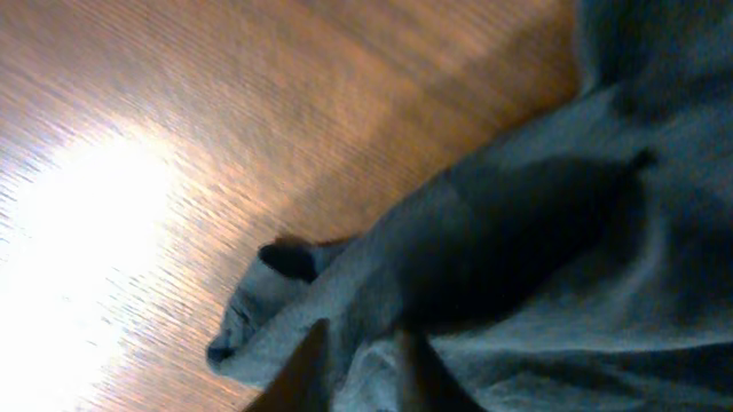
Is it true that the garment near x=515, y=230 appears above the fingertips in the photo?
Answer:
yes
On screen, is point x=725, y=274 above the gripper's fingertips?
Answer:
yes
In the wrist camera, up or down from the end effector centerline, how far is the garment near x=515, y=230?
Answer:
0.018 m up
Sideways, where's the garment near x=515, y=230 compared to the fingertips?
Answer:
0.045 m to the right
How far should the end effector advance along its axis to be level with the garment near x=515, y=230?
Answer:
about 0.024 m
